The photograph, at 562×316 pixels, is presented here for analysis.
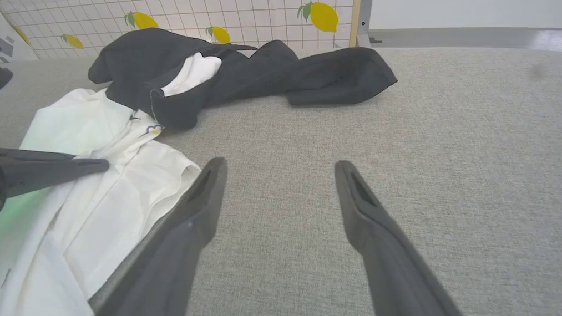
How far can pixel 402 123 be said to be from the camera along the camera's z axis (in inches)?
10.04

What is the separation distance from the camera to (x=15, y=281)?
0.561ft

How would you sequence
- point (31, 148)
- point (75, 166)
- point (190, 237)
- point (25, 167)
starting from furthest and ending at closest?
point (31, 148) → point (75, 166) → point (25, 167) → point (190, 237)

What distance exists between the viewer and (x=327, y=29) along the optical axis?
2.517 feet

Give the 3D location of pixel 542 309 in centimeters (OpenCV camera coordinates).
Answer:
(14.9, 8.7, 15.8)

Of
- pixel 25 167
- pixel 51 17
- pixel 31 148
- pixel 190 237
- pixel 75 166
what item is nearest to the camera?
pixel 190 237

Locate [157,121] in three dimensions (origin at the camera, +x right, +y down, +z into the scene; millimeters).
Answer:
(-119, -35, 255)

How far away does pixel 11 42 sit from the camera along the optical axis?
3.083ft

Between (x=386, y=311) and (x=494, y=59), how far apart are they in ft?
1.26

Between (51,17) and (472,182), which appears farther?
(51,17)

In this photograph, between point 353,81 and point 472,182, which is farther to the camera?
point 353,81

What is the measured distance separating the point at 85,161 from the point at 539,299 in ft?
1.05

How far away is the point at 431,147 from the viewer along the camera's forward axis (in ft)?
0.78

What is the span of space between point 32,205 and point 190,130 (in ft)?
0.46

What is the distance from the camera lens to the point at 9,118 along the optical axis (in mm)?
305

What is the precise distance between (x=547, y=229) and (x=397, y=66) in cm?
21.1

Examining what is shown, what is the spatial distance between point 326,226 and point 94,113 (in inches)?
9.53

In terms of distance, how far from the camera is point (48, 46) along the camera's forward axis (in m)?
0.94

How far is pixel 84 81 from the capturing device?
0.34 meters

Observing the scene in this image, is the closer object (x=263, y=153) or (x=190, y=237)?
(x=190, y=237)

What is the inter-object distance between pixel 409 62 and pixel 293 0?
0.52m

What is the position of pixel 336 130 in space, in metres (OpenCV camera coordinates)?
(0.051, -0.026, 0.254)

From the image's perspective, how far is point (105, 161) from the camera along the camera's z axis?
0.23 m
